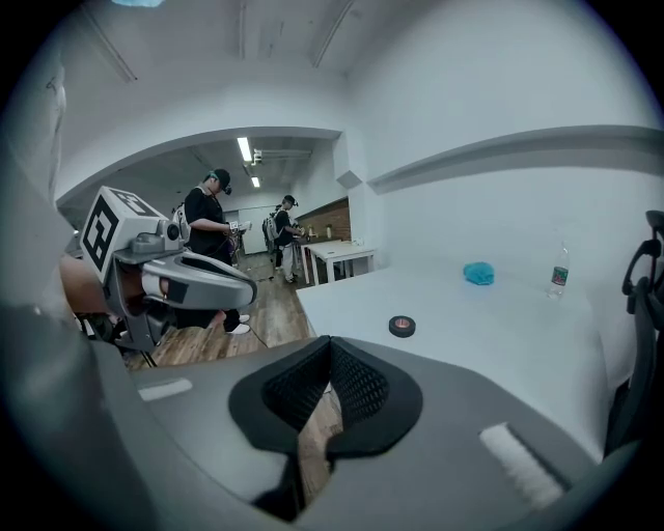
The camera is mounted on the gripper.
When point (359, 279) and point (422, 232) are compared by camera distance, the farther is point (422, 232).
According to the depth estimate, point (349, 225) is 255 cm from the camera.
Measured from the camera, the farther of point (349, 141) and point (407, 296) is point (349, 141).
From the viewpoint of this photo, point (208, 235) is 114 cm away.
